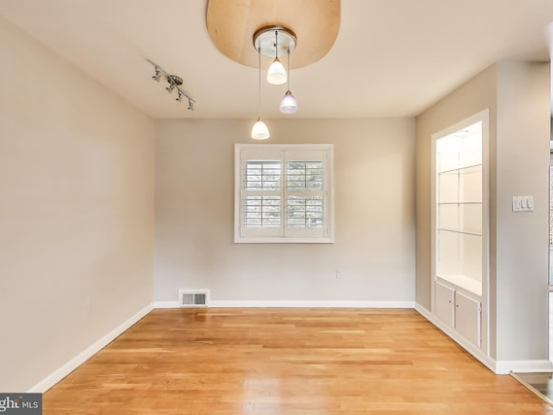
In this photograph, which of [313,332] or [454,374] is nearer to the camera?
[454,374]

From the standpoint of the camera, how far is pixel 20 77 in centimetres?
197

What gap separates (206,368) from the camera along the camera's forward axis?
2.41 metres

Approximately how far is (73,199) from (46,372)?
4.39ft

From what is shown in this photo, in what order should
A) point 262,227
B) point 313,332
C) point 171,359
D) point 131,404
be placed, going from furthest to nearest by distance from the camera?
point 262,227 → point 313,332 → point 171,359 → point 131,404

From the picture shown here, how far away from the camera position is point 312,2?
62.9 inches

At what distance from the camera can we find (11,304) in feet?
6.19

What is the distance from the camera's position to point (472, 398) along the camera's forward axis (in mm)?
1977

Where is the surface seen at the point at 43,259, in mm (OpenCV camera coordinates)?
(-1731, 383, 2141)

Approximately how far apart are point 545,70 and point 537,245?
146 centimetres

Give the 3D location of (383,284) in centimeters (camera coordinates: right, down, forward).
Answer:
(147, 105, 379)

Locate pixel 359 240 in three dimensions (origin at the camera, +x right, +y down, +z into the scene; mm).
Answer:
(1142, 455, 3808)

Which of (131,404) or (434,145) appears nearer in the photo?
(131,404)

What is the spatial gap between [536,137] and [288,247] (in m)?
2.80

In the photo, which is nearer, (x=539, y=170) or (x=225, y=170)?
(x=539, y=170)

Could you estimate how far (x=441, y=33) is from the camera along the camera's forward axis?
1.92 meters

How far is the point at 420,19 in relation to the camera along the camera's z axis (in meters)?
1.79

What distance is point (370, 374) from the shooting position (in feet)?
7.46

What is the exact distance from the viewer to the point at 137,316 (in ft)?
11.4

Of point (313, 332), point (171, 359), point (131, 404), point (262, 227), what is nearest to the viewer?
point (131, 404)

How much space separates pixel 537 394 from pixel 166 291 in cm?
393

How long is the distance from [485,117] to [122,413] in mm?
3608

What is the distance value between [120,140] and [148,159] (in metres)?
0.62
